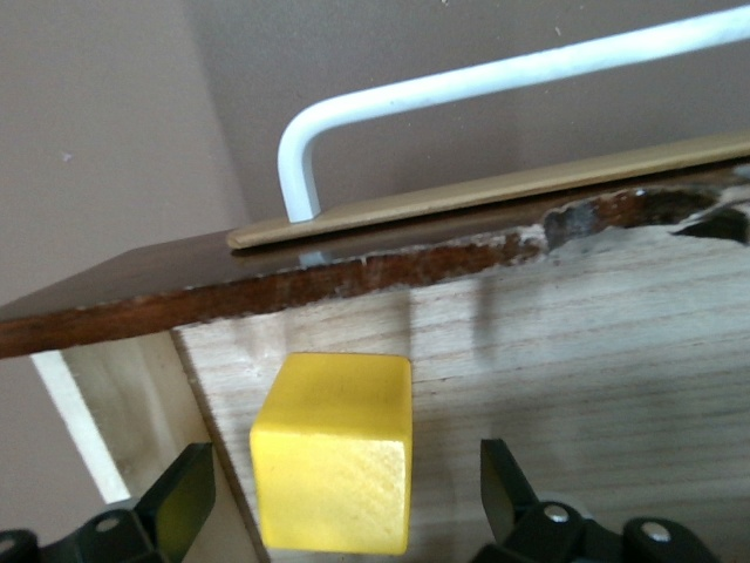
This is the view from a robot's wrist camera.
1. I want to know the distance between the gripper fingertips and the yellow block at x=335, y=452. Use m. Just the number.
0.030
